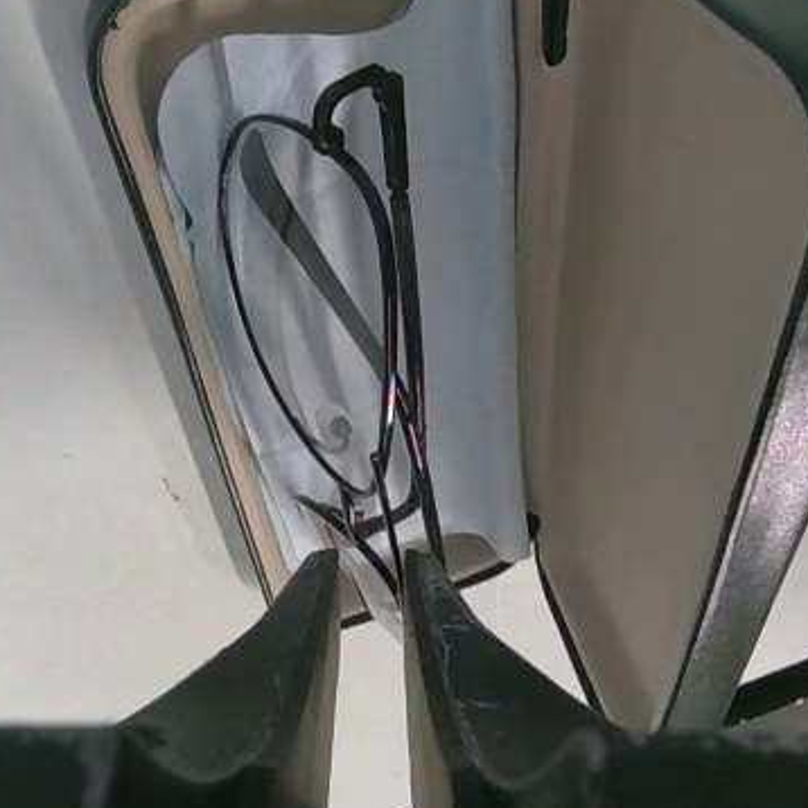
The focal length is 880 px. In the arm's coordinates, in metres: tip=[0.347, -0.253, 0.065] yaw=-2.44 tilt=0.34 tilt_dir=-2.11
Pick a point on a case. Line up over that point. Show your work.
Case: at (727, 143)
Where the gripper would land: (301, 396)
Error right in the image ≈ 0.039 m
Error up in the image ≈ 0.073 m
Image right, in the arm's axes = (cos(yaw), sin(yaw)) = (cos(-2.44), sin(-2.44)) = (-0.764, -0.645)
Image up, in the arm's axes = (-sin(yaw), cos(yaw)) = (0.645, -0.764)
Move = error right × image right + error up × image up = 0.039 × (-0.764, -0.645) + 0.073 × (0.645, -0.764) = (0.017, -0.081) m
Goal = tip + move = (0.347, -0.253) + (0.017, -0.081) = (0.364, -0.334) m
Length of the move = √(0.017² + (-0.081)²) = 0.083 m
Lined up already (within 0.02 m)? 0.083 ≥ 0.02, so no
